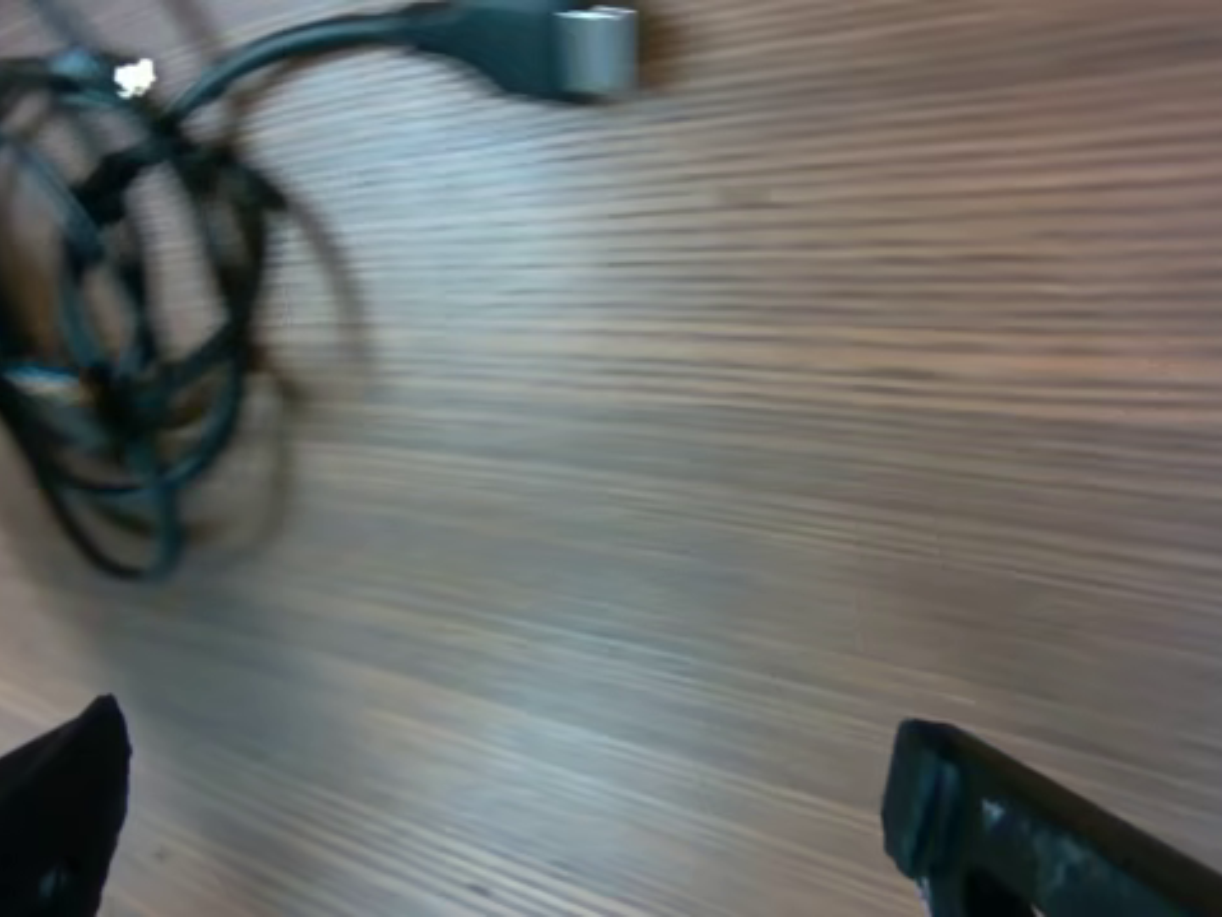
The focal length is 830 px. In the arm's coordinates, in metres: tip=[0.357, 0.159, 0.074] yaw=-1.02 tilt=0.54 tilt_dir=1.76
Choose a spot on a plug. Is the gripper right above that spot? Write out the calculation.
Plug: pixel (553, 49)
Spot straight below the gripper: (726, 539)
Gap right in the picture: about -0.036 m
Gap up in the picture: about 0.092 m
Picture right, in the arm's axes = (cos(yaw), sin(yaw)) = (cos(-1.02), sin(-1.02)) = (0.523, -0.852)
Picture up, in the arm's axes = (-sin(yaw), cos(yaw)) = (0.852, 0.523)
Move = gap right * picture right + gap up * picture up = -0.036 * (0.523, -0.852) + 0.092 * (0.852, 0.523) = (0.060, 0.079) m
New position = tip + move = (0.357, 0.159) + (0.060, 0.079) = (0.417, 0.238) m
Length of the move = sqrt(0.060^2 + 0.079^2) = 0.099 m
Lined up (within 0.02 m)? 0.099 >= 0.02, so no
